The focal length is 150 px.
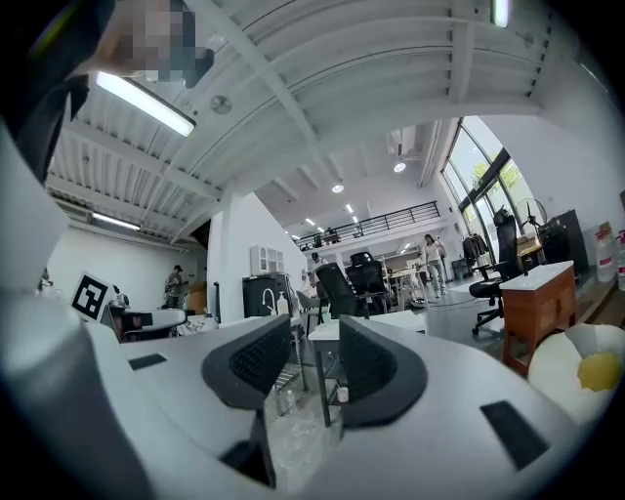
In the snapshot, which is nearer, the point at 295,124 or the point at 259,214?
the point at 295,124

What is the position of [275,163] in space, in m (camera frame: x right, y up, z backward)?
(-0.505, 1.103, -1.818)

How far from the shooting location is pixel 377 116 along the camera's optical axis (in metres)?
1.278

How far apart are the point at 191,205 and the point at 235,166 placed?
153.2 centimetres

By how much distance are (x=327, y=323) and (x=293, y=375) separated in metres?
0.708

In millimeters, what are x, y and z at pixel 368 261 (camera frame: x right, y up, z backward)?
(688, -199, -1767)

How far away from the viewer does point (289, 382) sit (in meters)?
1.044

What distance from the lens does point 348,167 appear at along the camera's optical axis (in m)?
5.941

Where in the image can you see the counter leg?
(322, 386)

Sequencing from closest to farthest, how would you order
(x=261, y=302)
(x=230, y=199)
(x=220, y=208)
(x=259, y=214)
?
1. (x=261, y=302)
2. (x=230, y=199)
3. (x=220, y=208)
4. (x=259, y=214)

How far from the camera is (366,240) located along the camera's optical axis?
6504 millimetres

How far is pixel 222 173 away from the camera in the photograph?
1971mm

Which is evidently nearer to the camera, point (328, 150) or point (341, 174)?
point (328, 150)

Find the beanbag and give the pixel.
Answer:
(581, 368)

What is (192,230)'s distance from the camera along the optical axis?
302.5 centimetres

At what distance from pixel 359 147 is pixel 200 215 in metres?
5.689

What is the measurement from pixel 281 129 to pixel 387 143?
4.974 meters

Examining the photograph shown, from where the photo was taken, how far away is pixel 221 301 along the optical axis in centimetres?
170.2

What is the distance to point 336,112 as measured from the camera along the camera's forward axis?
1333 mm
